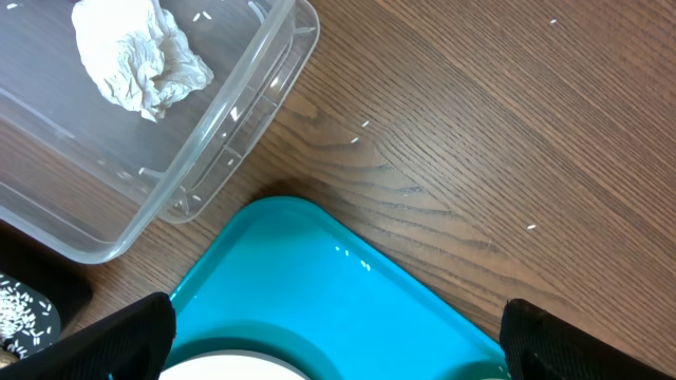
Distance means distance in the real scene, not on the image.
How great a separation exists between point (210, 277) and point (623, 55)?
366 mm

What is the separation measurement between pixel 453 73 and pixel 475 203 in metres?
0.104

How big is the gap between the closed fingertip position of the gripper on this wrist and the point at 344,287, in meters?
0.191

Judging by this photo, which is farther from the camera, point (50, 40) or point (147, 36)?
point (50, 40)

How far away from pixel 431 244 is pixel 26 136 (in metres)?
0.321

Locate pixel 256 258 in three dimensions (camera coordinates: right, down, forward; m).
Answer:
(-0.067, 0.053, 0.273)

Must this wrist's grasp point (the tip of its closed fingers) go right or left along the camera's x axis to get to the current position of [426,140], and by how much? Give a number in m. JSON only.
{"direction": "right", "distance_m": 0.068}

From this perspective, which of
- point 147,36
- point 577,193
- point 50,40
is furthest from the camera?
point 577,193

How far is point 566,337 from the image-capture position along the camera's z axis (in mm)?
71

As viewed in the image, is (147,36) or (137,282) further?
(137,282)

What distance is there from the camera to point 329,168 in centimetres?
26.7

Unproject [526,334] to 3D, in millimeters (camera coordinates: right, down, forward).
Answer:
(46, 35, 83)

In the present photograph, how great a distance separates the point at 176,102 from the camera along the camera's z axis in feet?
0.828

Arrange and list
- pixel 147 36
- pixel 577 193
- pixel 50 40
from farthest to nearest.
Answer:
pixel 577 193 > pixel 50 40 > pixel 147 36

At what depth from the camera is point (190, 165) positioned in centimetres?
16.2

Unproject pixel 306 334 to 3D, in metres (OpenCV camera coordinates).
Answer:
(-0.028, 0.120, 0.287)

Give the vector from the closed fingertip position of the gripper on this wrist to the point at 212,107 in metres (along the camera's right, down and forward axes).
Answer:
(-0.057, -0.072, 0.061)

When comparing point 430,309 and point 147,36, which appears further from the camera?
point 430,309

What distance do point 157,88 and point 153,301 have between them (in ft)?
0.585

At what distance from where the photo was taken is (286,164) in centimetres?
26.5

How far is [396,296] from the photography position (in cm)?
28.4

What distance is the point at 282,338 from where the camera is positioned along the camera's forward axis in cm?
28.6

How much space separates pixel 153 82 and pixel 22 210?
0.523 ft

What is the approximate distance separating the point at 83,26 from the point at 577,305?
426 millimetres

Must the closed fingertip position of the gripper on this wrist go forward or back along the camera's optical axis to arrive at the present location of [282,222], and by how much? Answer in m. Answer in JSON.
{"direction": "forward", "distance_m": 0.174}

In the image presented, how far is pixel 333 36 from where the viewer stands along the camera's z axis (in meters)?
0.251

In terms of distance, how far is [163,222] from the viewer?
0.883 ft
